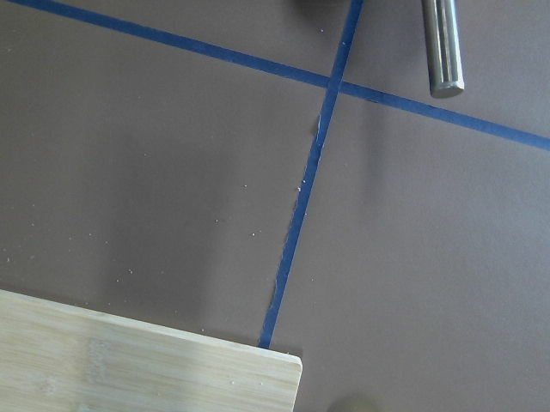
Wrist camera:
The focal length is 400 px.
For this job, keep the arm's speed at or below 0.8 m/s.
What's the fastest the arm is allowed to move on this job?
The arm may move at up to 0.8 m/s.

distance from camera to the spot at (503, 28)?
Roughly 0.345 m

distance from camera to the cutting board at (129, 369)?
Roughly 0.334 m

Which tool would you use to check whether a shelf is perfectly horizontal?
A spirit level

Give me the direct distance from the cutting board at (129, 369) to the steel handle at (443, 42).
Roughly 0.338 m

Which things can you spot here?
I can see a pale wooden board, a metal rod-like piece, two crossing blue lines on a brownish-grey surface, and blurry partial shapes at the top and bottom edges.

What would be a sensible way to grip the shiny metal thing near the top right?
Close the grip firmly across its narrow sides, since the smooth metal could slip.

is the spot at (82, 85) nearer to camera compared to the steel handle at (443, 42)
Nope

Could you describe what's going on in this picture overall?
A dull brownish-grey surface is crossed by two blue lines that meet near the top. A pale wooden board lies in the lower left corner, and a shiny metal rod-like piece reaches in from the top right. Small specks are scattered over the surface, and most of it is empty.

